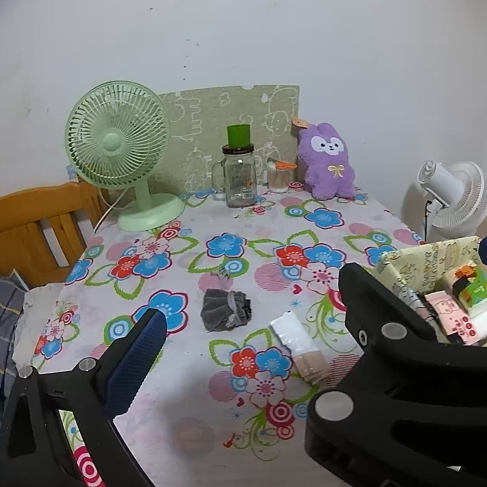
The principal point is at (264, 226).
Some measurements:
With axes x right, y down, z forward, give the vector in millimeters that goes from the camera to the purple plush bunny. -> (134, -222, 603)
